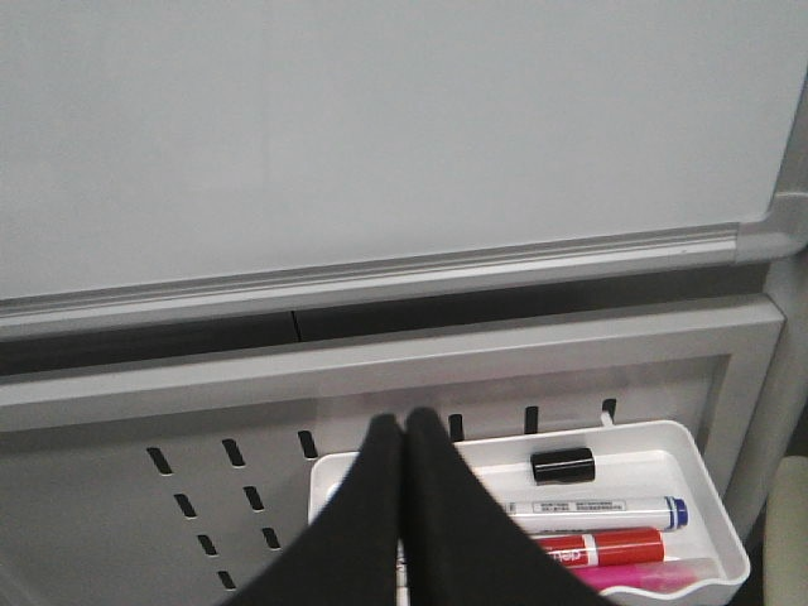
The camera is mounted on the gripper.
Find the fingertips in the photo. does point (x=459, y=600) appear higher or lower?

Lower.

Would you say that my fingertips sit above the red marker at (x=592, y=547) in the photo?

Yes.

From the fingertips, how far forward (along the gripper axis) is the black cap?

17 cm.

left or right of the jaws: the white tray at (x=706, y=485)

Right.

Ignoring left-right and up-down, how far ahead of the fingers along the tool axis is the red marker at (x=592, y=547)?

13 cm.

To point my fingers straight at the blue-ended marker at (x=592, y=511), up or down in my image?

Down.

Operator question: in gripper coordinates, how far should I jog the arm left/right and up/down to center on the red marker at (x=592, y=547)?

9 cm right / 14 cm down.

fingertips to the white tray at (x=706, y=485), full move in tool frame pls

15 cm right / 13 cm down / 15 cm forward.

